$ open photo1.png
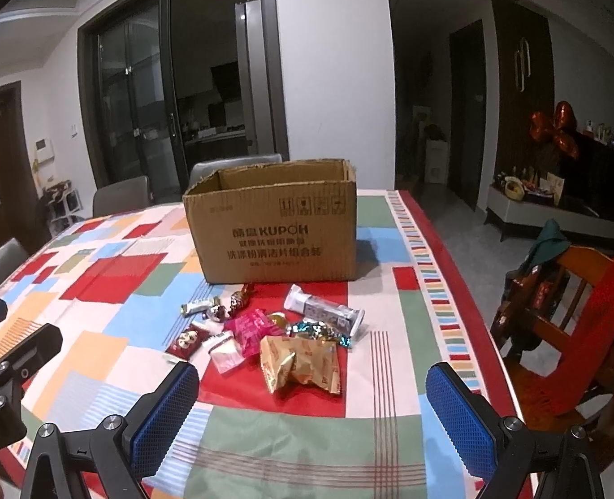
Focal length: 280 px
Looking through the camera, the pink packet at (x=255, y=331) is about 28.7 centimeters away.
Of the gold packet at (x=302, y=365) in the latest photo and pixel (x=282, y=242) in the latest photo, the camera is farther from pixel (x=282, y=242) in the latest photo.
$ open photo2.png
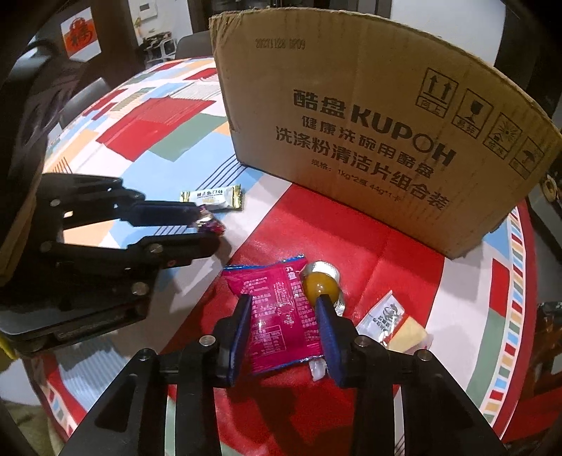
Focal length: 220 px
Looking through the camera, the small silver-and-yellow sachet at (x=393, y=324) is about 12.5 centimeters away.
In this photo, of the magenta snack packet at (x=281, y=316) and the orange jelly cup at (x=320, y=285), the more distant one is the orange jelly cup.
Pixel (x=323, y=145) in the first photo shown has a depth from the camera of 146.1 centimeters.
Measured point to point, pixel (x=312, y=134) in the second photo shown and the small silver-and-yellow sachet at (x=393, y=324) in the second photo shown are 14.1 centimeters apart.
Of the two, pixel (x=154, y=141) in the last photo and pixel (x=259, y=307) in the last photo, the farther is pixel (x=154, y=141) in the last photo.
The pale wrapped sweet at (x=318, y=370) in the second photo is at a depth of 11.3 centimeters.
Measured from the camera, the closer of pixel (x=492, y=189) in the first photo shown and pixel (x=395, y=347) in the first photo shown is pixel (x=395, y=347) in the first photo shown.
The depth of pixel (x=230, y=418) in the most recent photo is 10.4 centimeters.
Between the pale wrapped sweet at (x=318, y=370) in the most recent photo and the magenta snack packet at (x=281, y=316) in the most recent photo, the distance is 4.3 centimeters.
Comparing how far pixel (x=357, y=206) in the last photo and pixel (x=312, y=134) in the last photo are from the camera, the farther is pixel (x=357, y=206) in the last photo.
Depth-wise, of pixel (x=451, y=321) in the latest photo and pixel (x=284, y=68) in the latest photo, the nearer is pixel (x=284, y=68) in the latest photo.
